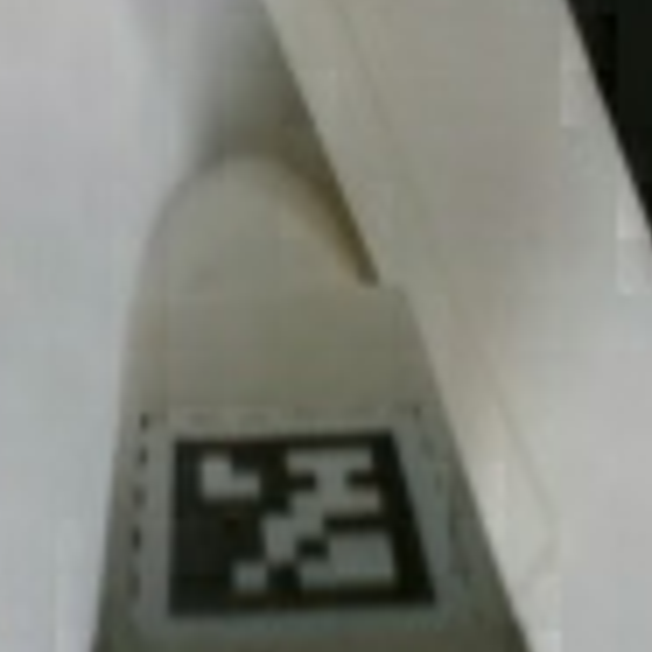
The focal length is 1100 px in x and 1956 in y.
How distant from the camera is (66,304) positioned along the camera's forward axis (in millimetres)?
154

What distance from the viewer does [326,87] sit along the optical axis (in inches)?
4.97

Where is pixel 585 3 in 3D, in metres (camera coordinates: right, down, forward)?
(0.036, -0.025, 0.157)

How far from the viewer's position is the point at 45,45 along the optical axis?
14.7 cm

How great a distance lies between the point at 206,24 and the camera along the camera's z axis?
0.150 meters

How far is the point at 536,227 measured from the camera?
132mm

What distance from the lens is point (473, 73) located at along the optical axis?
12.8 centimetres

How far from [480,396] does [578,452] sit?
1.3cm

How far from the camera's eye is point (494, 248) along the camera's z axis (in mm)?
132

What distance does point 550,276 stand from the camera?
0.438 ft

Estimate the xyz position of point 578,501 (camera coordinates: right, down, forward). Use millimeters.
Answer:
(31, 12, 139)

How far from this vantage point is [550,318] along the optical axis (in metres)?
0.135

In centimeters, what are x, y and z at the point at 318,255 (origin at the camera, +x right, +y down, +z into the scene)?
(-0.1, -0.5, 14.0)

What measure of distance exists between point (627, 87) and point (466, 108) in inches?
1.64

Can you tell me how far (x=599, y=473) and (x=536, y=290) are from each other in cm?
1.6

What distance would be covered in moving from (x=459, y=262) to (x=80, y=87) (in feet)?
0.176

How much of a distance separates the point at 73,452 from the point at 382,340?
0.227 ft

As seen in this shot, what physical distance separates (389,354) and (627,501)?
5.1cm
